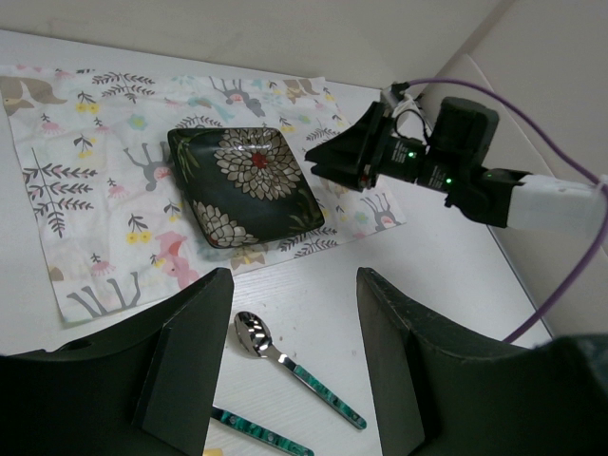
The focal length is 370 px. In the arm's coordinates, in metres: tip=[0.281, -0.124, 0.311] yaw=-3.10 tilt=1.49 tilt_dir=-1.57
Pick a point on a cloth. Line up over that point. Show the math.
Cloth: pixel (125, 244)
Going straight down, the gripper lands at: (167, 399)
Gap right in the image ≈ -0.078 m
Gap up in the image ≈ 0.158 m
Image right, in the arm's axes = (cos(yaw), sin(yaw)) = (cos(-3.10), sin(-3.10)) = (-0.999, -0.042)
Image up, in the arm's axes = (-sin(yaw), cos(yaw)) = (0.042, -0.999)
Move = gap right * image right + gap up * image up = -0.078 * (-0.999, -0.042) + 0.158 * (0.042, -0.999) = (0.085, -0.155) m
Goal = tip + move = (0.281, -0.124) + (0.085, -0.155) = (0.366, -0.279) m
Length of the move = sqrt(0.085^2 + (-0.155)^2) = 0.177 m
Lined up already (within 0.02 m)? 0.177 >= 0.02, so no
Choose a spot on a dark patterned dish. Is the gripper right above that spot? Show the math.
Dark patterned dish: pixel (250, 195)
Going straight down, the gripper lands at: (167, 399)
Gap right in the image ≈ 0.061 m
Gap up in the image ≈ 0.278 m
Image right, in the arm's axes = (cos(yaw), sin(yaw)) = (cos(-3.10), sin(-3.10)) = (-0.999, -0.042)
Image up, in the arm's axes = (-sin(yaw), cos(yaw)) = (0.042, -0.999)
Move = gap right * image right + gap up * image up = 0.061 * (-0.999, -0.042) + 0.278 * (0.042, -0.999) = (-0.049, -0.280) m
Goal = tip + move = (0.281, -0.124) + (-0.049, -0.280) = (0.232, -0.404) m
Length of the move = sqrt((-0.049)^2 + (-0.280)^2) = 0.284 m
Lined up (within 0.02 m)? 0.284 >= 0.02, so no
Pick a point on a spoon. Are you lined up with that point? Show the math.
Spoon: pixel (252, 330)
Going straight down, the gripper lands at: (167, 399)
Gap right in the image ≈ 0.074 m
Gap up in the image ≈ 0.075 m
Image right, in the arm's axes = (cos(yaw), sin(yaw)) = (cos(-3.10), sin(-3.10)) = (-0.999, -0.042)
Image up, in the arm's axes = (-sin(yaw), cos(yaw)) = (0.042, -0.999)
Move = gap right * image right + gap up * image up = 0.074 * (-0.999, -0.042) + 0.075 * (0.042, -0.999) = (-0.071, -0.078) m
Goal = tip + move = (0.281, -0.124) + (-0.071, -0.078) = (0.210, -0.202) m
Length of the move = sqrt((-0.071)^2 + (-0.078)^2) = 0.105 m
Lined up (within 0.02 m)? 0.105 >= 0.02, so no
